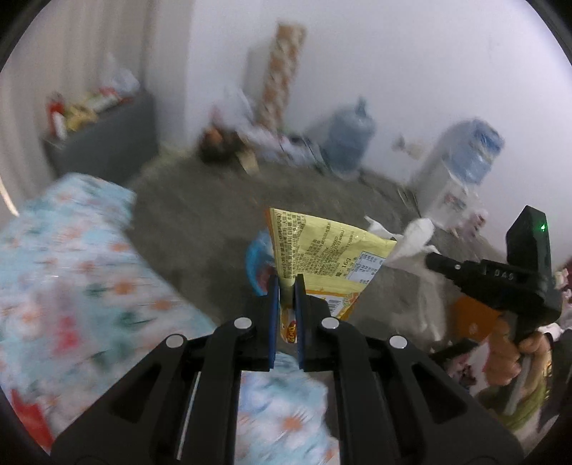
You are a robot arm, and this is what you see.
**Check if point (162,86) is closer to camera than point (371,157).**
Yes

**If I'm looking through this camera, how far away is point (428,96)?**
94.6cm

**How far is point (178,201) from where the picture was taken?**
91.8cm

**Is it more than 9cm from the camera to point (252,350)?**
No

